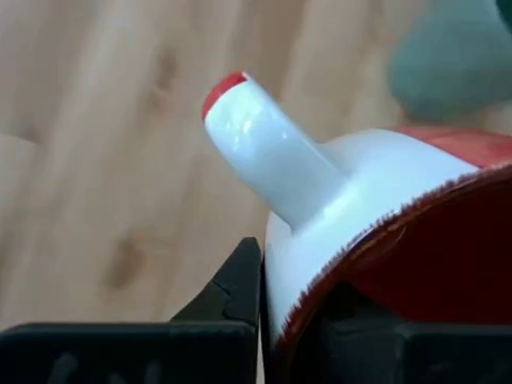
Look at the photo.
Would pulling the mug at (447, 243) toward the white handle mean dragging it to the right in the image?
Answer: no
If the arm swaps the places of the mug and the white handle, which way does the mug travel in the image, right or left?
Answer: left
